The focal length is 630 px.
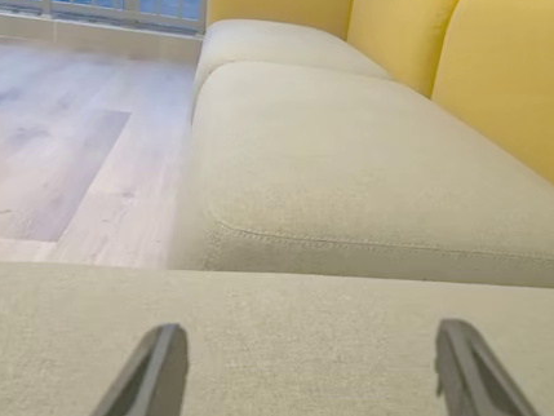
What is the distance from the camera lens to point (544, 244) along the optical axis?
73.8cm

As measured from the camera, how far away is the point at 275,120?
1.048m

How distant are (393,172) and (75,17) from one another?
11.892 feet

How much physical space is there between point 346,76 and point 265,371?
4.459 ft

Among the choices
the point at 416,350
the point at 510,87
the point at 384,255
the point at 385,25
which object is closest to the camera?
the point at 416,350

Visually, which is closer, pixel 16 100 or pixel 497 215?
pixel 497 215

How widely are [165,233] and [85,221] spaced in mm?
192

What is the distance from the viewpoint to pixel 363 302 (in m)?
0.457

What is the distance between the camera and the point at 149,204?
164.1 centimetres

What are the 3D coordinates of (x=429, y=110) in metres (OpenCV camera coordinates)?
(0.325, -0.204, 1.360)

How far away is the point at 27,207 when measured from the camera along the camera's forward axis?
1.531 metres

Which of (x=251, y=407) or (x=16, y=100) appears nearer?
(x=251, y=407)

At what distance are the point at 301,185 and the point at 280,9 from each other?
7.744 feet

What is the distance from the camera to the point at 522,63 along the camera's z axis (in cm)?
124.8

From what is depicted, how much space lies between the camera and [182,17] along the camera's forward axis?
409.2 cm

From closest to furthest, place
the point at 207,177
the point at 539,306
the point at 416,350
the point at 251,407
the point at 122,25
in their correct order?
the point at 251,407 → the point at 416,350 → the point at 539,306 → the point at 207,177 → the point at 122,25

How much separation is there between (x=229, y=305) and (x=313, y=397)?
11.9 cm

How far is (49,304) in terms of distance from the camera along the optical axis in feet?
1.374

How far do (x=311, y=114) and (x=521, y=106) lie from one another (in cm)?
42.6

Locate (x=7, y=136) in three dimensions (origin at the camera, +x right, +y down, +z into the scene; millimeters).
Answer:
(-838, -218, 2043)

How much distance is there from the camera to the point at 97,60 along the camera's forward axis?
3473mm

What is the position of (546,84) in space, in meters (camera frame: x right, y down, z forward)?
(0.484, -0.220, 1.140)

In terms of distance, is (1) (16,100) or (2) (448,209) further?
(1) (16,100)
